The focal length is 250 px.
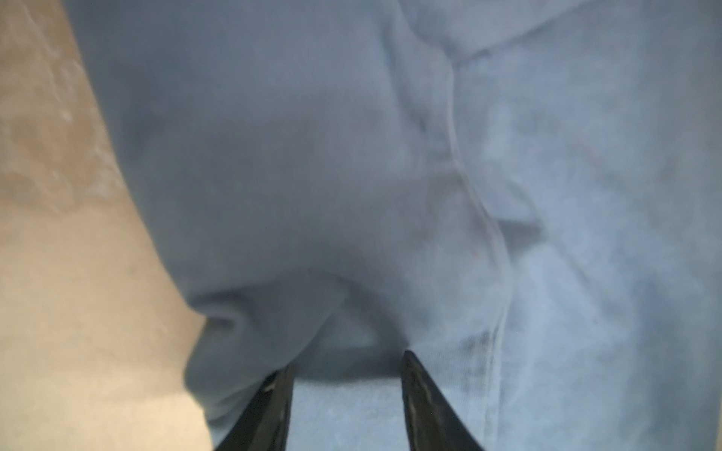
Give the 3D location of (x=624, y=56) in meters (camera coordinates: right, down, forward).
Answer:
(0.099, -0.054, 0.090)

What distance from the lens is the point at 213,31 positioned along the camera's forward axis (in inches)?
3.11

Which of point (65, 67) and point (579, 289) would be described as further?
point (579, 289)

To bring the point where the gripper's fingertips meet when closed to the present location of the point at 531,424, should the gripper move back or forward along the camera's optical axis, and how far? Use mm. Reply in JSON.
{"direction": "forward", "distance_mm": 19}

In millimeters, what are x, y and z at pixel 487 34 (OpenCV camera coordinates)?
(45, -55, 81)

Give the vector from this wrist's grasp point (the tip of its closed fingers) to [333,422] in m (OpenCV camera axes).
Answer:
(-0.005, 0.027, 0.008)

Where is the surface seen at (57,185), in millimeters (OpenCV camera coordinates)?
(-92, -9, 80)

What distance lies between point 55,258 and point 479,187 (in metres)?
0.146

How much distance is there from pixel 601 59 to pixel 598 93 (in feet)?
0.034

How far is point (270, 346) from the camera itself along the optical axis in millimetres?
91

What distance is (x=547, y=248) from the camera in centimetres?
9.9

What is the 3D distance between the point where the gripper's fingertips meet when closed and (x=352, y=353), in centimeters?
0.7

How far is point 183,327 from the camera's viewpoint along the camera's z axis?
0.091 metres

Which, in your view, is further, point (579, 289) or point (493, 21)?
point (579, 289)

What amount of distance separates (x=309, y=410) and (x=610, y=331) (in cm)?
13.1

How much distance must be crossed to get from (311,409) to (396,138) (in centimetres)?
10.2

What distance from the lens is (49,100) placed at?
76 millimetres

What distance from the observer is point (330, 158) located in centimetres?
8.6

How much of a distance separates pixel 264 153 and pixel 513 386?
13.4cm

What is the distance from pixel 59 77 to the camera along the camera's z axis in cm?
7.5

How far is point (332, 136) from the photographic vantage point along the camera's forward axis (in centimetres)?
8.5

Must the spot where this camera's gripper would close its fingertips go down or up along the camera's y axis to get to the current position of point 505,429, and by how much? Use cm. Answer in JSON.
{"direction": "down", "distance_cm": 3.7}

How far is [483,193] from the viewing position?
0.302 feet

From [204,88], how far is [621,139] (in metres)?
0.152
